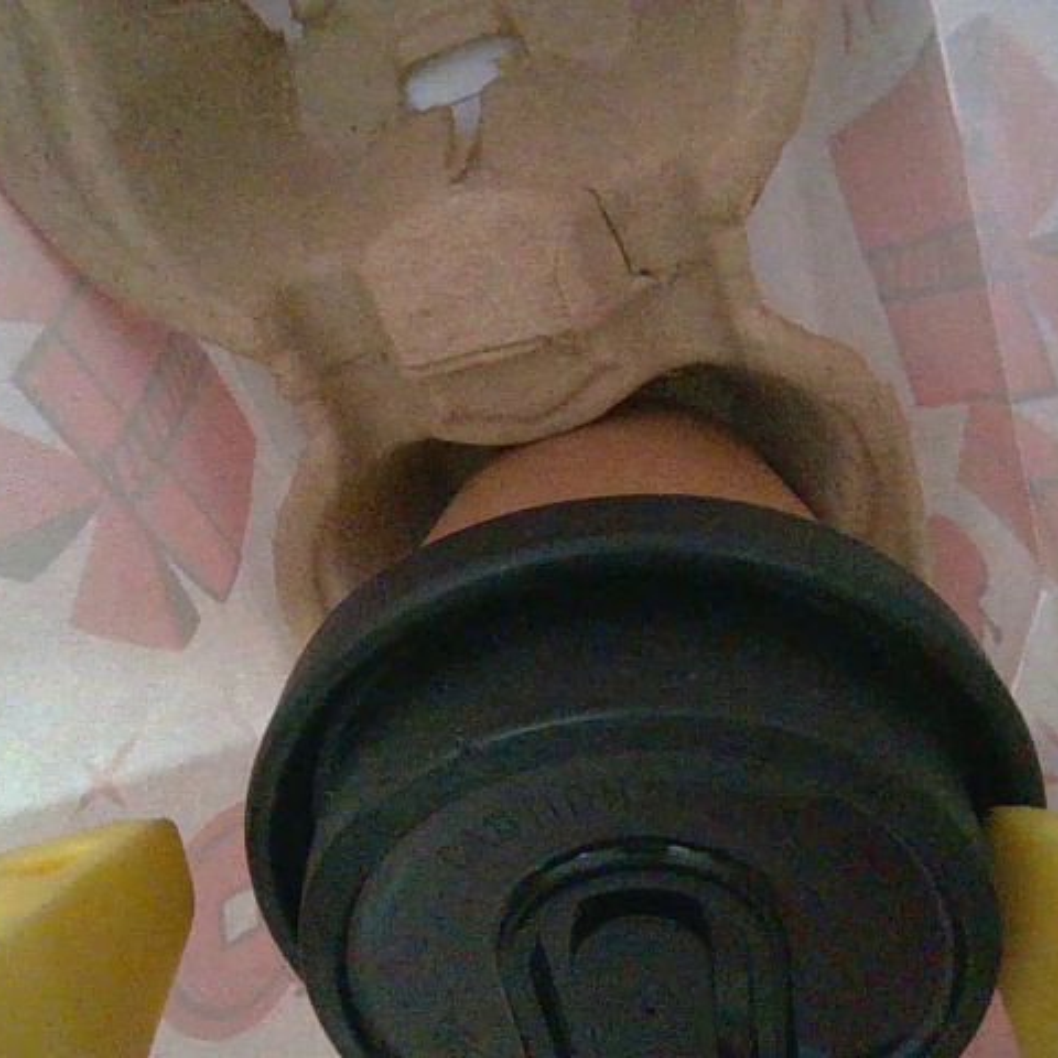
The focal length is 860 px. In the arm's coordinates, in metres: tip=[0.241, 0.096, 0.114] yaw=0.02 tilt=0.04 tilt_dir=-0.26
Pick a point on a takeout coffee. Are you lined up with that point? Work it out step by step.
Takeout coffee: at (640, 750)
Spot straight below the gripper: (583, 855)
Error right in the picture ≈ 0.005 m
Error up in the picture ≈ 0.021 m
Picture right, in the arm's axes = (cos(yaw), sin(yaw)) = (cos(0.02), sin(0.02)) = (1.000, 0.020)
Picture up, in the arm's axes = (-sin(yaw), cos(yaw)) = (-0.020, 1.000)
Move = error right × picture right + error up × picture up = 0.005 × (1.000, 0.020) + 0.021 × (-0.020, 1.000) = (0.005, 0.021) m
New position = tip + move = (0.241, 0.096) + (0.005, 0.021) = (0.246, 0.117) m
Distance to move = √(0.005² + 0.021²) = 0.022 m
Lined up (within 0.02 m)? 0.022 ≥ 0.02, so no
